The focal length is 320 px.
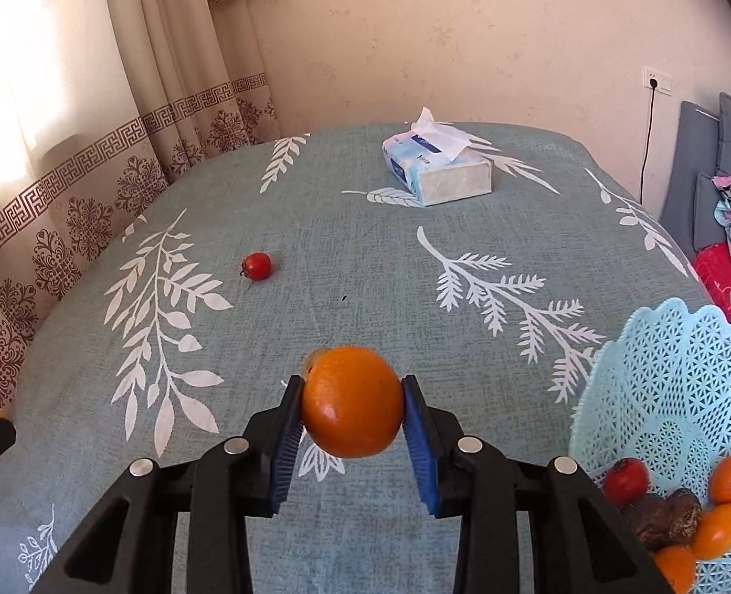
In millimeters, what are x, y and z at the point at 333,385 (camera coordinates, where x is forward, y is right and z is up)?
(103, -10, -29)

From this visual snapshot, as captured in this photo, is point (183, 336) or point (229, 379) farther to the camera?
point (183, 336)

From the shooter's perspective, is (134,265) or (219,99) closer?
(134,265)

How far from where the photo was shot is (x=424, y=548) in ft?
0.411

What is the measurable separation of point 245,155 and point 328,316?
431mm

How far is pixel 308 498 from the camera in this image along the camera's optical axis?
0.153 metres

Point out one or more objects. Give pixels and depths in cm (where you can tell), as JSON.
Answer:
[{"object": "light-blue lattice basket", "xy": [668, 381]}, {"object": "small red tomato", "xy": [256, 266], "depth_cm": 28.6}, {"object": "tissue box", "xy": [437, 168], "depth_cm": 31.3}]

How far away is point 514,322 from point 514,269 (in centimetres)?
5.9

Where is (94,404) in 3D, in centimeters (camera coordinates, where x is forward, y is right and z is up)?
(20.7, -24.8, -9.8)

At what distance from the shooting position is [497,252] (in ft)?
0.899

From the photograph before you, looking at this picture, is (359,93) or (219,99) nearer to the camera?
(219,99)

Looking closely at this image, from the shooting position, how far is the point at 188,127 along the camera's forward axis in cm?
57.7

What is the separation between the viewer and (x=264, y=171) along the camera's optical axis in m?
0.476

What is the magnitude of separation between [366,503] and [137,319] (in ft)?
0.955

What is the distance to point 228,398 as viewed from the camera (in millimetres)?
207

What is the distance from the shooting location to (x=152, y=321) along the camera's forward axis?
275 millimetres

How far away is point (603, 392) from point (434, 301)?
5.64 inches

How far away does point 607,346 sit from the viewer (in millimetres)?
129
